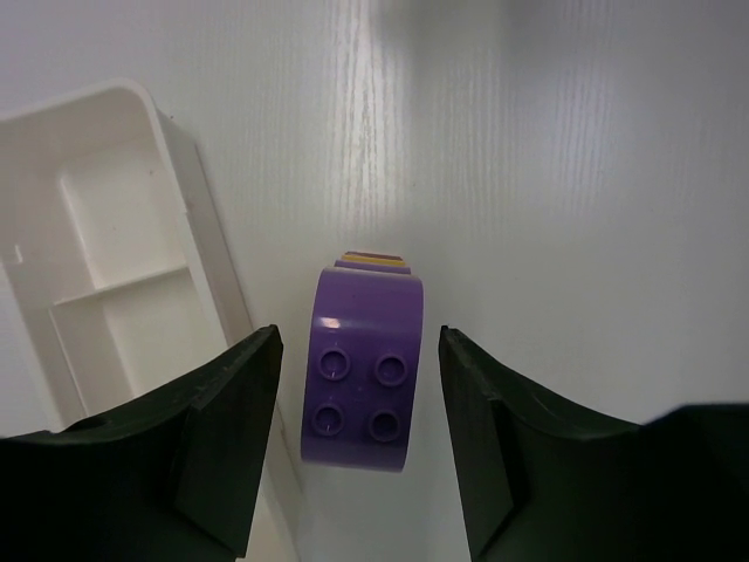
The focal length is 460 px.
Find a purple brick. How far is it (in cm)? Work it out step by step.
Position in the image: (365, 338)
Opposite edges: (351, 465), (372, 272)
Span in pixels = √((372 - 351)² + (465 - 272)²) = 194 px
Physical span ≈ 6.0 cm
Distance = focal length · physical span / span in pixels = 460 · 6.0 / 194 = 14.2 cm
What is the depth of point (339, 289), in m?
0.140
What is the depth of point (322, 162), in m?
0.270
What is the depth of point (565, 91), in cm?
26.5
